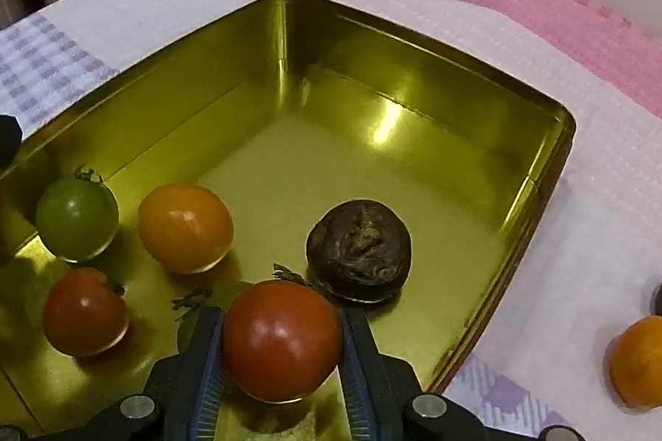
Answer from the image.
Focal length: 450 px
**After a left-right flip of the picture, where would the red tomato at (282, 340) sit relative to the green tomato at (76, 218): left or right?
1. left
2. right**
1

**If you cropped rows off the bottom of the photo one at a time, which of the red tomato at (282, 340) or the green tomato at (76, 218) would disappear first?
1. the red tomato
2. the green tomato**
1

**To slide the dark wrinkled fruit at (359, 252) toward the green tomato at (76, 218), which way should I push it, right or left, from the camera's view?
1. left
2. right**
1

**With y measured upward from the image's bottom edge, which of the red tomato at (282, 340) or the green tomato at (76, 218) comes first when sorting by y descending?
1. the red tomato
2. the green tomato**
2

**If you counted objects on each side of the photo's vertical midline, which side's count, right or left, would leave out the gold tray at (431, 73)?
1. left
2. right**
1

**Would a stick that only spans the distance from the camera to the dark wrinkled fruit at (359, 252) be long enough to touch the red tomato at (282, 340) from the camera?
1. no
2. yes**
2

